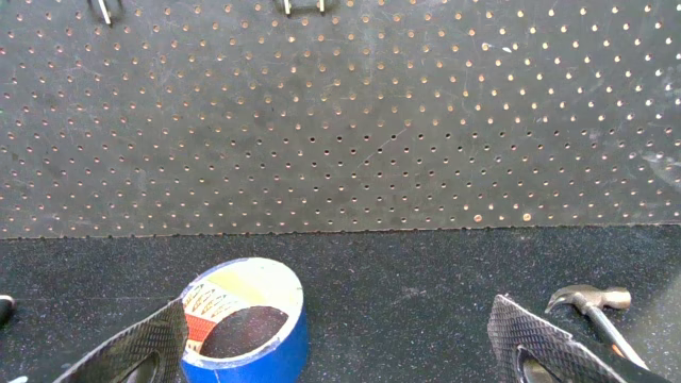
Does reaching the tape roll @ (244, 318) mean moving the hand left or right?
Left
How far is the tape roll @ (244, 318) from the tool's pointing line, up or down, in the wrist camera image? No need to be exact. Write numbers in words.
Down one hundred forty-seven millimetres
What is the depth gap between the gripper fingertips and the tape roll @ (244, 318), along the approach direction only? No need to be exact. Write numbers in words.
One hundred twenty-five millimetres
